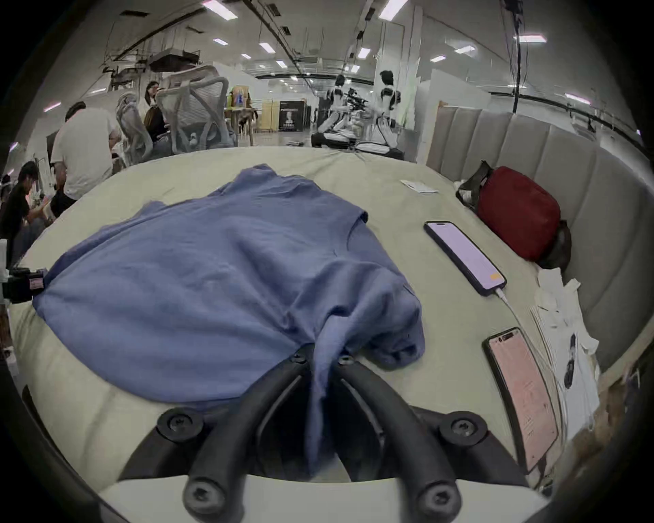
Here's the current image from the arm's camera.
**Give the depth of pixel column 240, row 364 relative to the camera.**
103 millimetres

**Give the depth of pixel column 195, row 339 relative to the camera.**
105 millimetres

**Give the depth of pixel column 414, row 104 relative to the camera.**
2403 millimetres

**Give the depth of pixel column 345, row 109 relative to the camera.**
2689 millimetres

